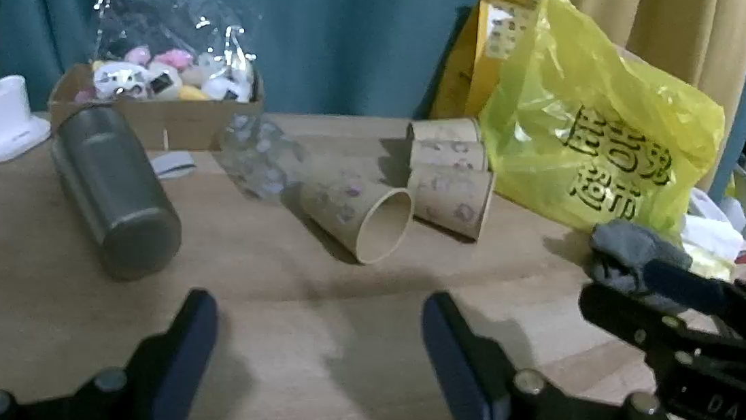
Input: How wide should I open the fingers to get around the paper cup at 452,199?
Output: 2.2 inches.
Input: Give me the direct distance from the paper cup at 452,199 to the yellow plastic bag at 591,135.
Output: 8.8 inches.
Input: What distance separates the white desk lamp at 6,128 from the grey metal flask at 108,178?
Output: 10.6 inches.
